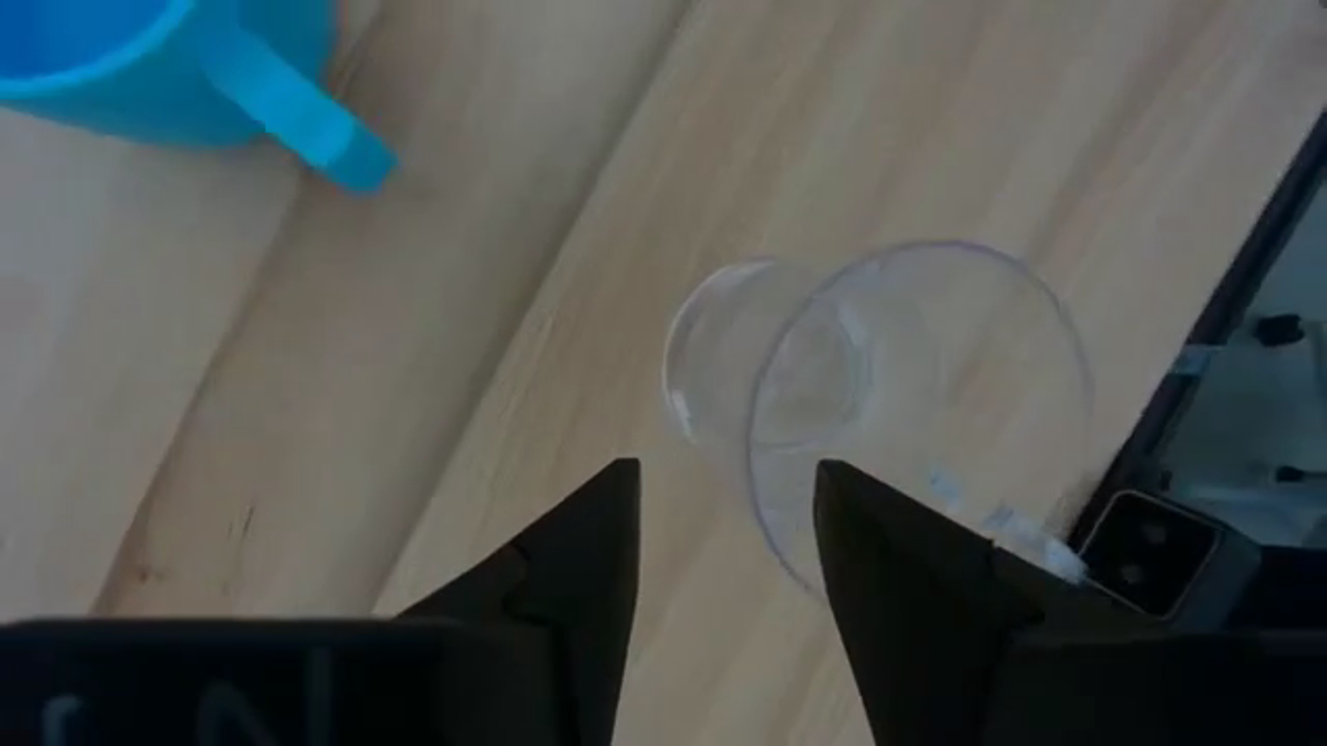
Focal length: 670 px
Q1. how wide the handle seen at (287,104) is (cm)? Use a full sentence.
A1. The handle seen at (287,104) has a width of 1.3 cm.

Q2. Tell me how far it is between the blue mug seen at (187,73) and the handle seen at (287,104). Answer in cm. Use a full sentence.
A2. The straight-line distance between the blue mug seen at (187,73) and the handle seen at (287,104) is 1.7 cm.

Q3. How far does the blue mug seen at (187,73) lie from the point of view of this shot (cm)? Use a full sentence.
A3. From the viewpoint of this photo, the blue mug seen at (187,73) is 12.9 cm away.

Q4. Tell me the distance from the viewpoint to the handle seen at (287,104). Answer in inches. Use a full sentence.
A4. The range from the camera to the handle seen at (287,104) is 5.4 in.

